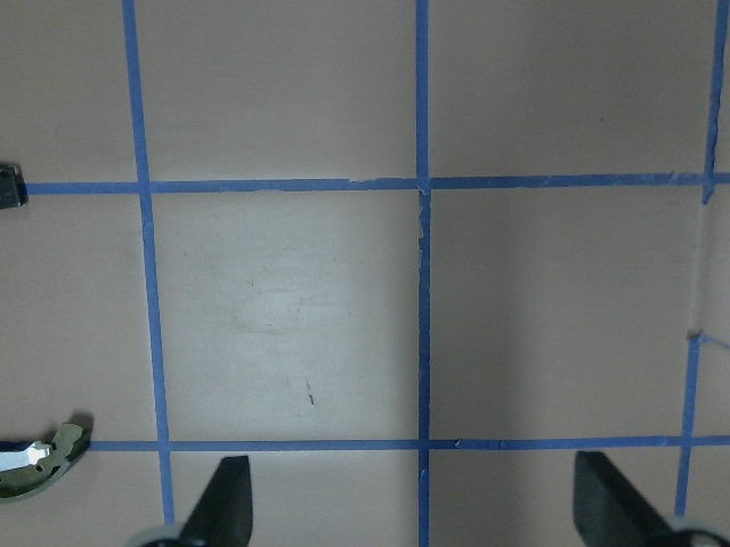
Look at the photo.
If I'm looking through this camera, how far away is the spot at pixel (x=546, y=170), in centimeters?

about 45.0 centimeters

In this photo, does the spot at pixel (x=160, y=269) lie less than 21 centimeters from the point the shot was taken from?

no

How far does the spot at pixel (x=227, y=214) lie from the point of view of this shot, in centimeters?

about 45.8 centimeters

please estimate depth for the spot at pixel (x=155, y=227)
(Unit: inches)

about 18.1 inches

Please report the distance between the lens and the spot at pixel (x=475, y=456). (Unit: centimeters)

about 49.2 centimeters

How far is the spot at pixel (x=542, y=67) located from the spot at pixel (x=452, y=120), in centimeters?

about 8.4 centimeters

